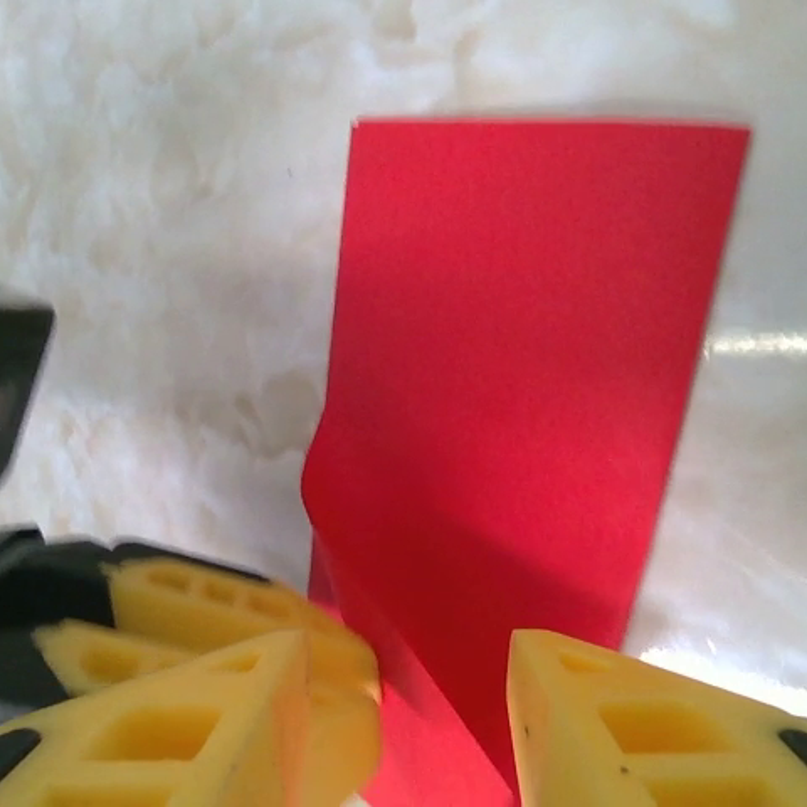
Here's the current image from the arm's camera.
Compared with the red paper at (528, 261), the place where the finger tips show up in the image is lower.
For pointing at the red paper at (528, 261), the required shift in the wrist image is up.
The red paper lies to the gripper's right.
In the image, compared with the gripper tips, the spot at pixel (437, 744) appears lower.
